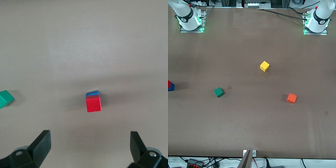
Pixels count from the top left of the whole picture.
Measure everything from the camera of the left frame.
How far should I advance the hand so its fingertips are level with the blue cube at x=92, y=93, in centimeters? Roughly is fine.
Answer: Ignoring sideways offset, the blue cube at x=92, y=93 is ahead of the fingertips along the gripper's axis by 36cm.
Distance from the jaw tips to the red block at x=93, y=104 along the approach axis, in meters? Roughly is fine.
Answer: To be level with the red block at x=93, y=104, the gripper must still advance 0.30m.
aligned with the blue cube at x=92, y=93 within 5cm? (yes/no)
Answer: Yes
